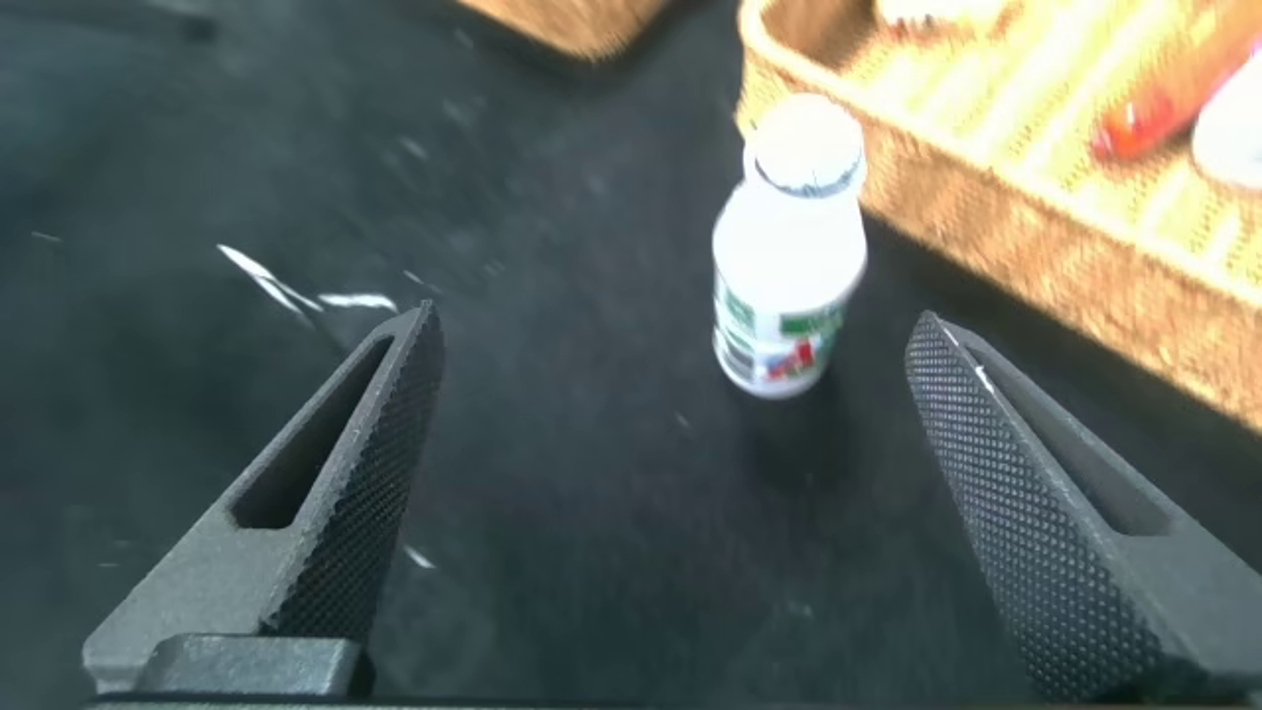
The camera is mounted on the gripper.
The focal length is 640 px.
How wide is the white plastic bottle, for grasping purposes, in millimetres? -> Approximately 49 mm
